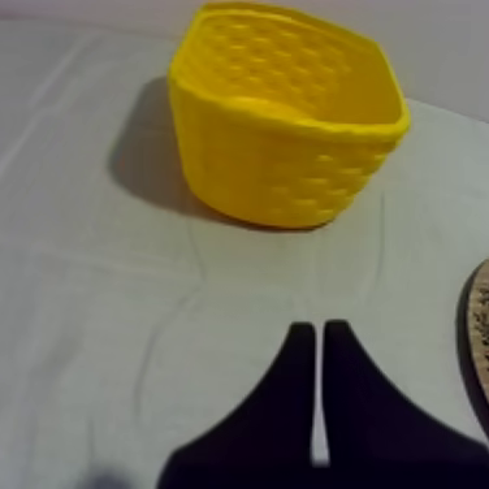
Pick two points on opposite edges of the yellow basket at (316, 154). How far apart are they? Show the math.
Real size ≈ 17.0 cm
Edge pixels: (169, 76), (382, 159)
Size in pixels = √((382 − 169)² + (159 − 76)²) = 229 px
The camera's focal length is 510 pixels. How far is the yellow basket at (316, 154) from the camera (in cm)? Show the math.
Distance = focal length × real size / size in pixels = 510 × 17.0 / 229 = 37.9 cm
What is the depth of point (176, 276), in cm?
35.7
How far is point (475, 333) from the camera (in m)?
0.383
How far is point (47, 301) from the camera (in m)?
0.307
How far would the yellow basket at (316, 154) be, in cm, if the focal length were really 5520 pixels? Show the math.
Distance = focal length × real size / size in pixels = 5520 × 17.0 / 229 = 409.8 cm
